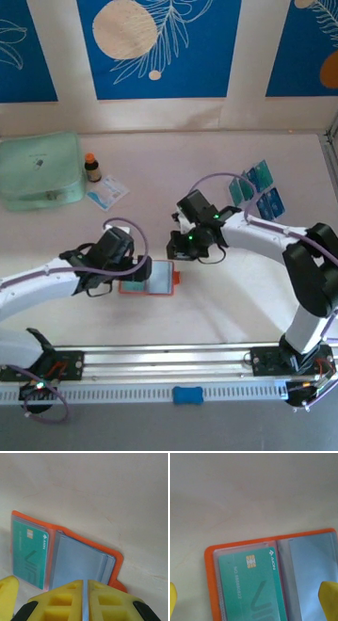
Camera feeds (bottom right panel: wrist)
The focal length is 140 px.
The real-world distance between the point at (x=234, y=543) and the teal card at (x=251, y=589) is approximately 0.045 metres.
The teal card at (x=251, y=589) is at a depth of 0.128 metres.
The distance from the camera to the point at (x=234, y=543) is 0.137 metres.
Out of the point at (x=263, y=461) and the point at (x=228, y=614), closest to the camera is the point at (x=228, y=614).
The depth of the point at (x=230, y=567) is 0.124 metres.
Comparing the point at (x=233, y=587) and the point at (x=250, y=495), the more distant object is the point at (x=250, y=495).
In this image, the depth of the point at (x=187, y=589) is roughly 0.126 metres.
